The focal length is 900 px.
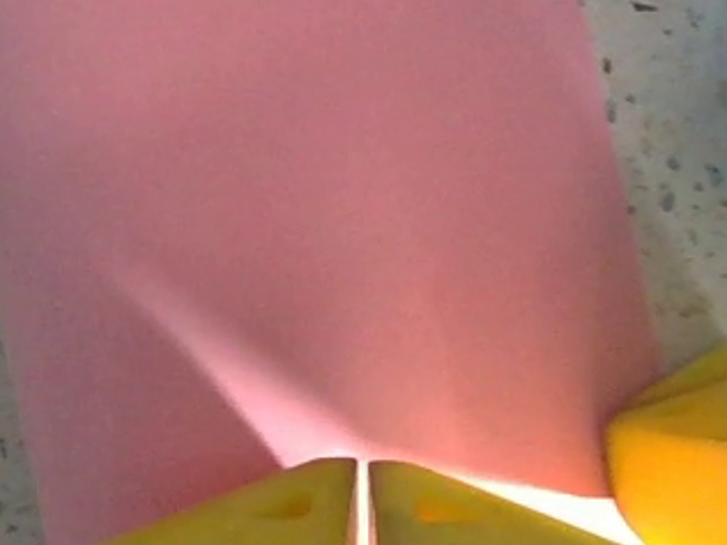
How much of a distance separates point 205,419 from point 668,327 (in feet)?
0.235

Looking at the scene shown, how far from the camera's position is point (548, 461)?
131 mm

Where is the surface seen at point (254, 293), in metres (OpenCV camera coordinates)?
(-0.014, 0.002, 0.117)

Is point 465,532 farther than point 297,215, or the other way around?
point 297,215

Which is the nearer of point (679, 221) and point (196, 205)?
point (196, 205)

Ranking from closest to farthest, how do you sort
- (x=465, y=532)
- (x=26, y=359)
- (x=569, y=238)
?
(x=465, y=532) < (x=26, y=359) < (x=569, y=238)

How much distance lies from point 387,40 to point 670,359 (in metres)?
0.065

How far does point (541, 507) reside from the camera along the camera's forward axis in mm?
130

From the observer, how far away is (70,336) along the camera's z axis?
0.359 ft

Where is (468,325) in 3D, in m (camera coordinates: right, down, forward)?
(0.015, 0.007, 0.127)

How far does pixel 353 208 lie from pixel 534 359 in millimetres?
35

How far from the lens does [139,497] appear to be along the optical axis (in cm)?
11.2

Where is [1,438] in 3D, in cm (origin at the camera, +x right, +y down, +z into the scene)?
(-4.4, 2.0, 11.1)

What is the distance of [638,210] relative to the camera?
0.452 ft

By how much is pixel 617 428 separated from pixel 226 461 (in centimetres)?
5.5

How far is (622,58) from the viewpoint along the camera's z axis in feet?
0.449

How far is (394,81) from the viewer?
124mm

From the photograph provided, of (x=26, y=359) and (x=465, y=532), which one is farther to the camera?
(x=26, y=359)

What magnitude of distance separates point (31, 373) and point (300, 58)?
5.3cm

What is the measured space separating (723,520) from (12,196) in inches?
3.68

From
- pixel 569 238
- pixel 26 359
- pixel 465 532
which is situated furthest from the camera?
pixel 569 238

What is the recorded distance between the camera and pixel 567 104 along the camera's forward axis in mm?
133

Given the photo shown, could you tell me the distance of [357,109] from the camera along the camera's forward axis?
0.122 m
